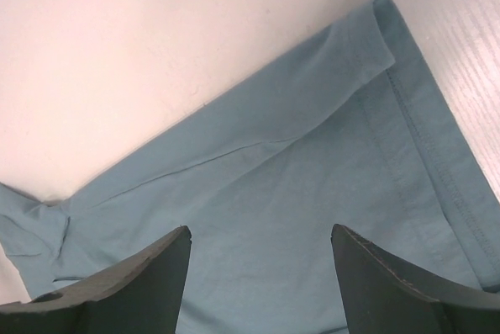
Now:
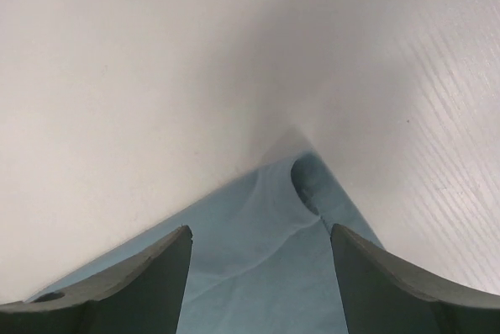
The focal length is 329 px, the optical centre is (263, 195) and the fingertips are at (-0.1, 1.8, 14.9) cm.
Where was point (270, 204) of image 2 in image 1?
[340, 57]
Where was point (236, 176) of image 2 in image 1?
[306, 36]
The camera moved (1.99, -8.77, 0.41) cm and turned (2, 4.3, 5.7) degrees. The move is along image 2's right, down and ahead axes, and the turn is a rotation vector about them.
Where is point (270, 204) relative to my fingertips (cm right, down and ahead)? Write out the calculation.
In image 1: (340, 57)
Lens distortion: small
With the camera's turn undone = (340, 57) rotated by (-2, -4.3, -5.7) degrees = (300, 66)
Parallax in y = 66 − 204 = -138 px
Pixels from centre = 66 − 195 = -129 px
Depth = (focal length × move down − pixels from centre × move ahead) / parallax = (329 × (-8.77) − (-129) × 0.41) / (-138) = (-2885.33 − (-52.89)) / (-138) = -2832.44 / (-138) = 20.5 cm
Right of the camera = (x − centre x) × depth / focal length = (270 − 263) × 20.5 / 329 = 0.4 cm
Down from the camera = (y − centre y) × depth / focal length = (204 − 195) × 20.5 / 329 = 0.6 cm
Offset = (right, down, depth) − fingertips = (0.4, 0.6, 20.5) − (-0.1, 1.8, 14.9) = (0.5, -1.2, 5.6) cm
Between the fingers? no
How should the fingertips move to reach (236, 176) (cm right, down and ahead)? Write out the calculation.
In image 1: (306, 36)
Lens distortion: small
With the camera's turn undone = (306, 36) rotated by (-2, -4.3, -5.7) degrees = (266, 49)
Parallax in y = 49 − 176 = -127 px
Pixels from centre = 49 − 195 = -146 px
Depth = (focal length × move down − pixels from centre × move ahead) / parallax = (329 × (-8.77) − (-146) × 0.41) / (-127) = (-2885.33 − (-59.86)) / (-127) = -2825.47 / (-127) = 22.2 cm
Right of the camera = (x − centre x) × depth / focal length = (236 − 263) × 22.2 / 329 = -1.8 cm
Down from the camera = (y − centre y) × depth / focal length = (176 − 195) × 22.2 / 329 = -1.3 cm
Offset = (right, down, depth) − fingertips = (-1.8, -1.3, 22.2) − (-0.1, 1.8, 14.9) = (-1.7, -3.1, 7.3) cm
Between the fingers? no
